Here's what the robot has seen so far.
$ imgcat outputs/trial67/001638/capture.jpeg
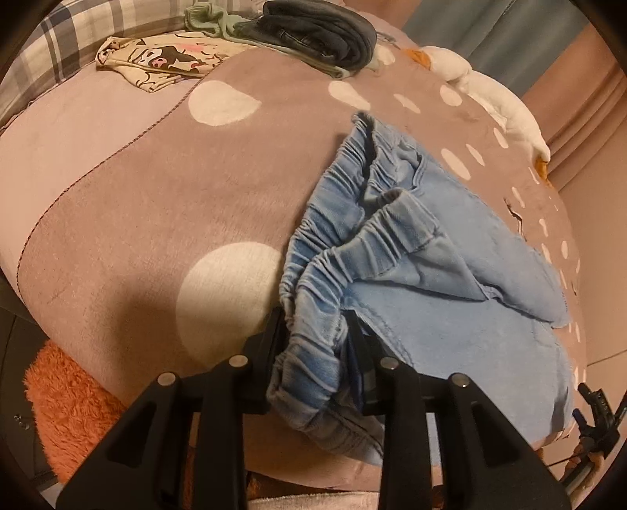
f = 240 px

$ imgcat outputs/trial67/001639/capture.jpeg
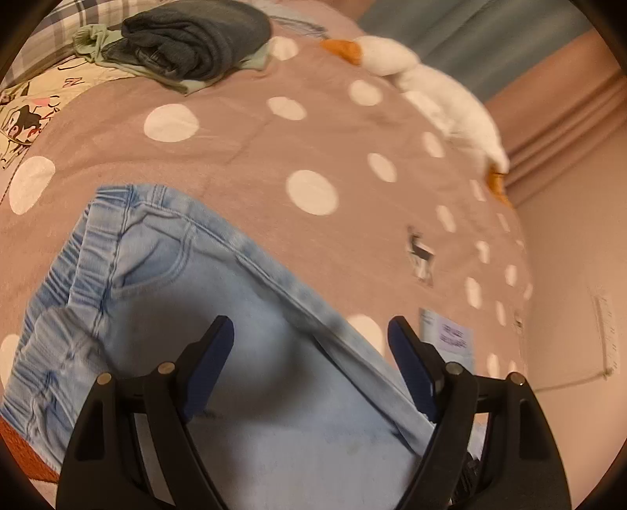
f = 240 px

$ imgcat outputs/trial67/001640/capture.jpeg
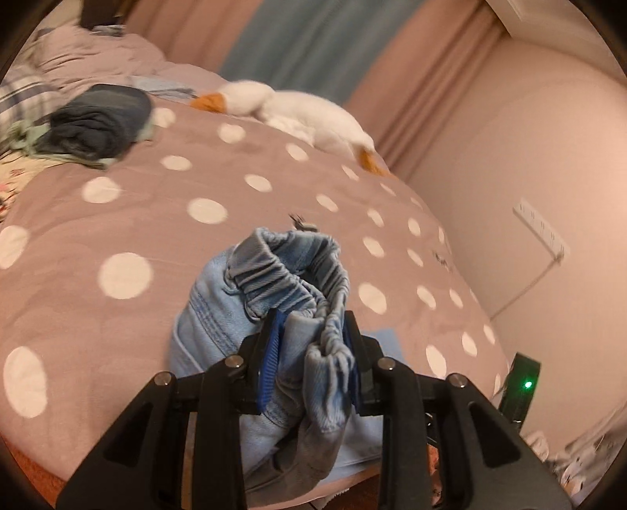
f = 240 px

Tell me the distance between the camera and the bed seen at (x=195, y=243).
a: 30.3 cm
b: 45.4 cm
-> a
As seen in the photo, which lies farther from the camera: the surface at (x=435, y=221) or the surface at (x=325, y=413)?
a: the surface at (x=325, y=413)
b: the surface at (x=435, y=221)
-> b
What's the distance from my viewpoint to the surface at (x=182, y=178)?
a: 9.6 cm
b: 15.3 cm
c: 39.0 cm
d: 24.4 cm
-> c
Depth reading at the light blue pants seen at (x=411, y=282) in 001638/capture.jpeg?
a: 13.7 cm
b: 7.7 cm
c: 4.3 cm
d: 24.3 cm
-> a
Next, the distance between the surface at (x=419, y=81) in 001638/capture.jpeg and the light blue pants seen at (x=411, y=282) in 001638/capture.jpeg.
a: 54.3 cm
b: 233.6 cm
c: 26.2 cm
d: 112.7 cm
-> a
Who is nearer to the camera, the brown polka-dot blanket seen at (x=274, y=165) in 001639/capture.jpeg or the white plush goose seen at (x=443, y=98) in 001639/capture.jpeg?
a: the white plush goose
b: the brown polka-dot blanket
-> b
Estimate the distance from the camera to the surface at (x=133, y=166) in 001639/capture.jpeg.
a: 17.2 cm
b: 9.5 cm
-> a
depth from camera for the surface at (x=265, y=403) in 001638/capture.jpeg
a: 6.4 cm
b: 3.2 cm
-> a
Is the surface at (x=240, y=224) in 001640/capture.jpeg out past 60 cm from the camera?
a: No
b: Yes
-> a
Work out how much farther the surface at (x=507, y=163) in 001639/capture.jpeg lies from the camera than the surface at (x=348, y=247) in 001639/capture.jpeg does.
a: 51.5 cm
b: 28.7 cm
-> b
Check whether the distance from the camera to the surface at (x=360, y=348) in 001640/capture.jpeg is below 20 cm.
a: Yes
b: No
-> a
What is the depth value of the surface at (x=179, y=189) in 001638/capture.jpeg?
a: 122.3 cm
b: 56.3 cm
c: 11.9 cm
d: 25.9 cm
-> c
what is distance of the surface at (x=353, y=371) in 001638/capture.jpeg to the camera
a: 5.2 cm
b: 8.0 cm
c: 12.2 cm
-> b
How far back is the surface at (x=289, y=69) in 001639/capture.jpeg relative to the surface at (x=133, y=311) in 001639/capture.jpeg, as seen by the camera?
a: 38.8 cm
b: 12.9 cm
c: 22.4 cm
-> c
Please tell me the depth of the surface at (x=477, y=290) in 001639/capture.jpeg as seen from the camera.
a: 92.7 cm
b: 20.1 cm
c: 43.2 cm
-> c
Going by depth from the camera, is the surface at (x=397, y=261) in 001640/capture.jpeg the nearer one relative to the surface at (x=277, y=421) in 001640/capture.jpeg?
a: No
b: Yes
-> a
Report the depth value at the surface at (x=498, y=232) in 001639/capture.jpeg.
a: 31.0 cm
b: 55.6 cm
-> b
